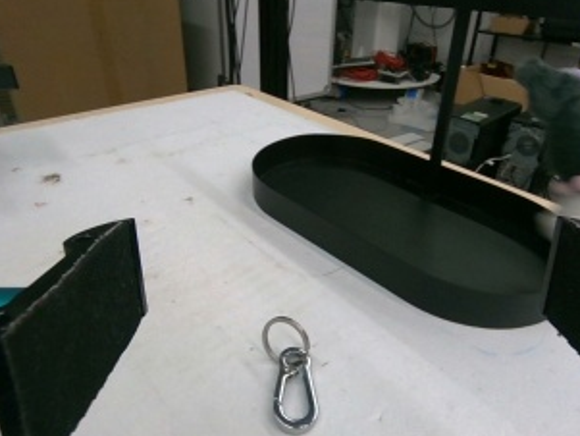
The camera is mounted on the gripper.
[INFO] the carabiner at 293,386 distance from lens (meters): 0.229
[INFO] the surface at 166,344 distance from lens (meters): 0.254
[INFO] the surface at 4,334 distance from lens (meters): 0.052
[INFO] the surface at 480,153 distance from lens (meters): 1.604
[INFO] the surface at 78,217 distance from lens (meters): 0.374
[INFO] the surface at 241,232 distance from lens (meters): 0.355
